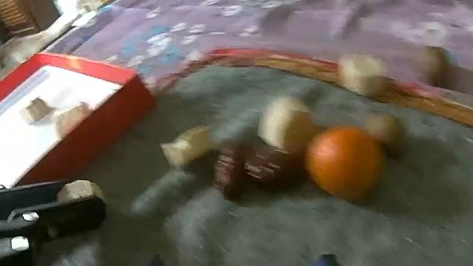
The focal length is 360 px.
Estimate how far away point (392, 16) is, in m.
0.276
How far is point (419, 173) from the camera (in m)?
0.168
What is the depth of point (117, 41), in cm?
40.2
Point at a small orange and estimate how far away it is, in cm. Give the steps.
Position in the image: (343, 159)
Opposite edges: (322, 188), (366, 132)
Size in pixels = sqrt((366 - 322)**2 + (188 - 132)**2) = 71 px
Actual size ~ 3.3 cm
Depth = focal length * actual size / size in pixels = 360 * 3.3 / 71 = 16.7 cm
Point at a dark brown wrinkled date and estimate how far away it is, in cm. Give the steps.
Position in the image: (229, 166)
Opposite edges: (229, 199), (232, 144)
Size in pixels = sqrt((232 - 229)**2 + (199 - 144)**2) = 55 px
Actual size ~ 3.1 cm
Depth = focal length * actual size / size in pixels = 360 * 3.1 / 55 = 20.3 cm
